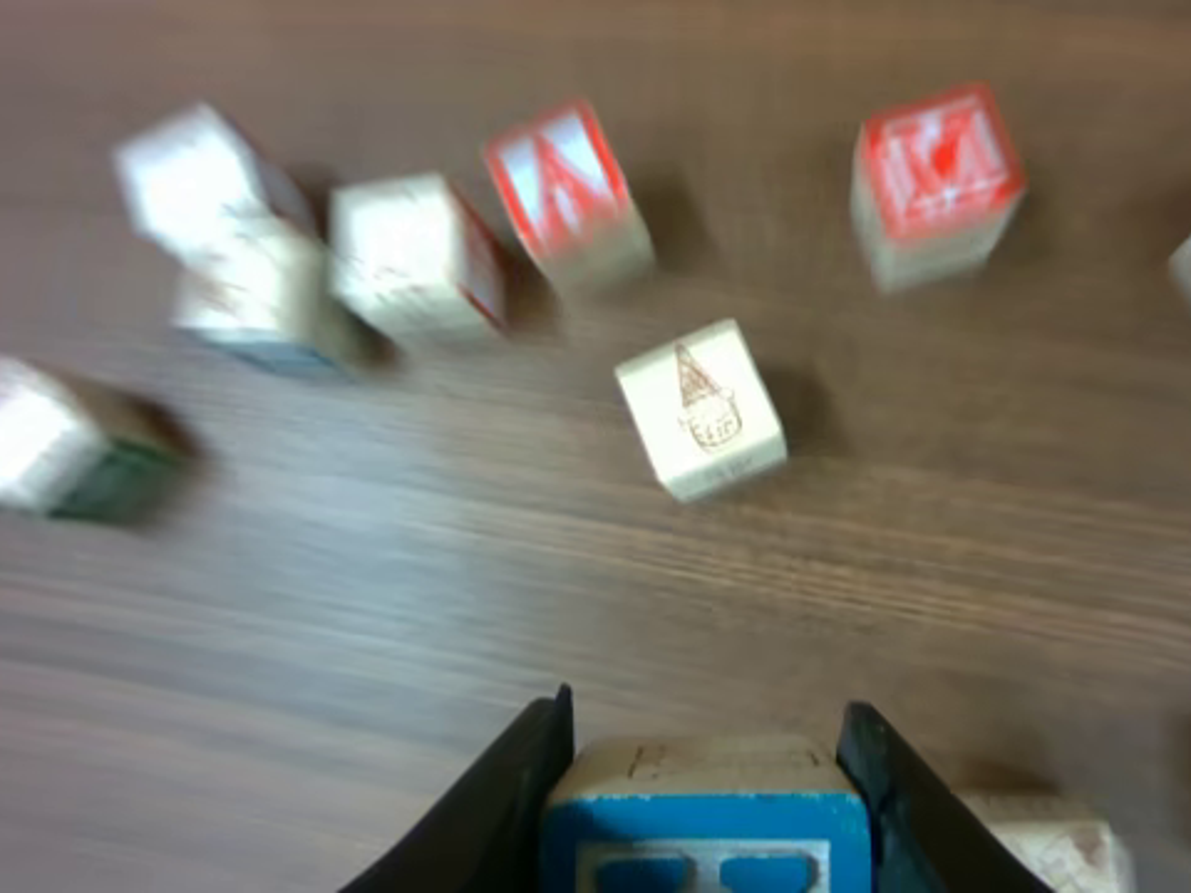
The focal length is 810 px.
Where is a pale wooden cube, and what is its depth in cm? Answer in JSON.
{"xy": [418, 276], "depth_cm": 20.9}
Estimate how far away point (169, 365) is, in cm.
24.8
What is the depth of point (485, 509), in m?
0.224
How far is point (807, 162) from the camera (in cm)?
23.3
